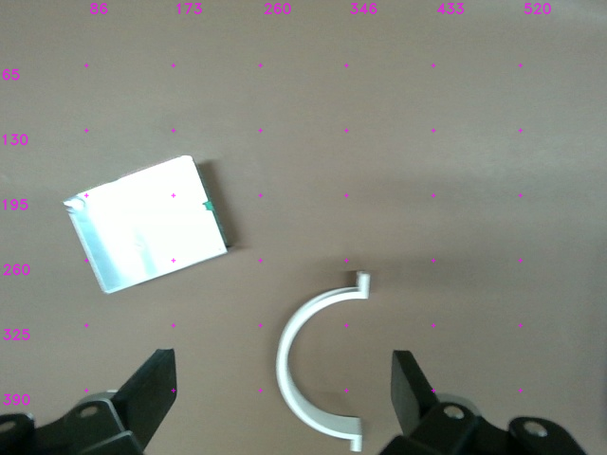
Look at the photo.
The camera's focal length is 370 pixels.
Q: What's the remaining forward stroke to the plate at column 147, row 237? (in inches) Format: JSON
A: {"answer_in": 7.6}
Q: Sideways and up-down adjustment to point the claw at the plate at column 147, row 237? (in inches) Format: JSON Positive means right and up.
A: {"right_in": -5.7, "up_in": 1.6}
